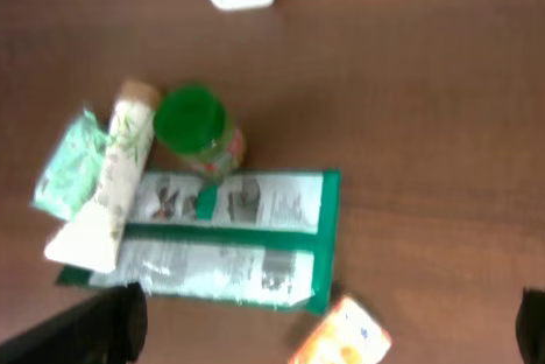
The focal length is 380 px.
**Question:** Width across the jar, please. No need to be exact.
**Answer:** 59 millimeters

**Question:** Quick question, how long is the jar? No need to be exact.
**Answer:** 97 millimeters

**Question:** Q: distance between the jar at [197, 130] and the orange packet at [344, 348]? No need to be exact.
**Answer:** 226 millimeters

